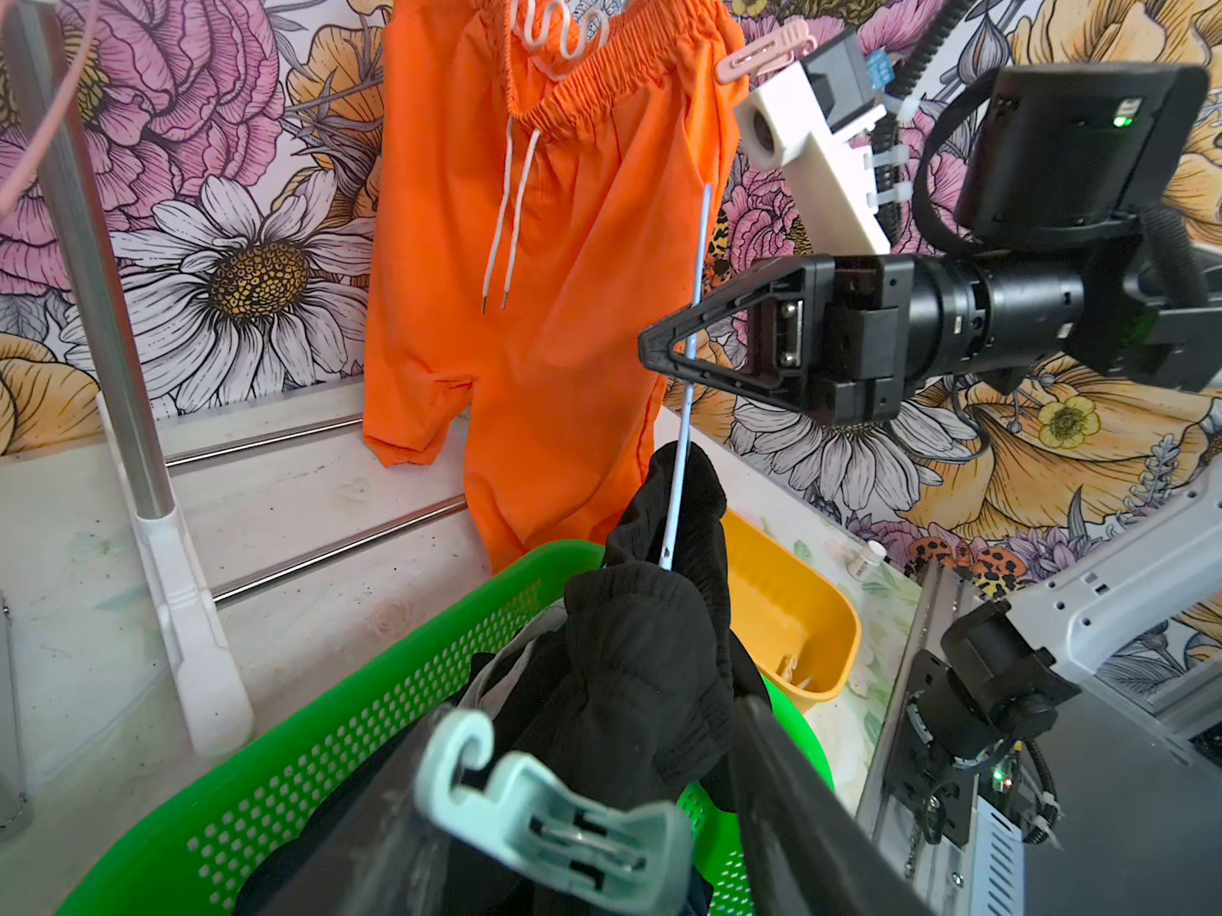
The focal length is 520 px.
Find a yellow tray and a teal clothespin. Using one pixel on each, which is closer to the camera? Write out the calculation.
Yellow tray: pixel (794, 621), depth ~ 57.9 cm
Teal clothespin: pixel (518, 819), depth ~ 8.1 cm
Depths: 8.1 < 57.9
Closer: teal clothespin
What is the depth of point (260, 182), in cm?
52.3
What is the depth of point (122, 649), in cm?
36.9
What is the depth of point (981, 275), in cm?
23.6
